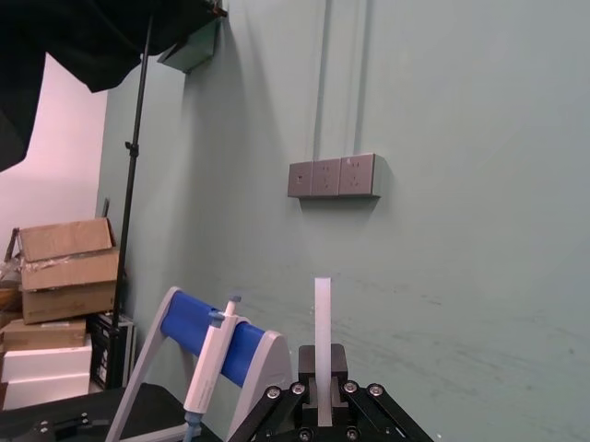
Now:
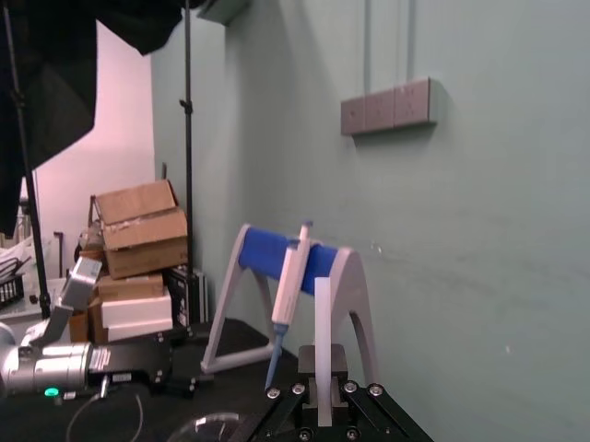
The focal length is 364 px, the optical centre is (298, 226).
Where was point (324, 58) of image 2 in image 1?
[278, 120]
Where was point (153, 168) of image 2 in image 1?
[94, 203]
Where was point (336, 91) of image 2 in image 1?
[287, 154]
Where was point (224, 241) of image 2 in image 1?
[160, 290]
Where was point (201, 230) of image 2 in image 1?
[137, 275]
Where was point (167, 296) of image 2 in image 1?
[88, 347]
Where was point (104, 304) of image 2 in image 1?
[9, 353]
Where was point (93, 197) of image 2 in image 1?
[17, 230]
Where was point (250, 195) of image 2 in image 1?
[192, 245]
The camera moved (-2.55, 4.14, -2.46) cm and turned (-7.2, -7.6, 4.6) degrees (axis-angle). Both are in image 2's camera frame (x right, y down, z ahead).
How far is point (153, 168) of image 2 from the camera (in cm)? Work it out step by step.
Match in image 1: (94, 203)
Lens distortion: small
With the camera's turn undone = (94, 203) rotated by (7.2, 7.6, -4.6) degrees = (148, 173)
Shift in x = 148 - 153 = -5 px, too small to triangulate
Estimated depth ≈ 258.3 cm
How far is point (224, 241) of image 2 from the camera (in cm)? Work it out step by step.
Match in image 1: (160, 290)
Lens distortion: small
With the camera's turn undone = (160, 290) rotated by (7.2, 7.6, -4.6) degrees = (218, 250)
Shift in y = 250 - 241 = 9 px, too small to triangulate
Estimated depth ≈ 164.5 cm
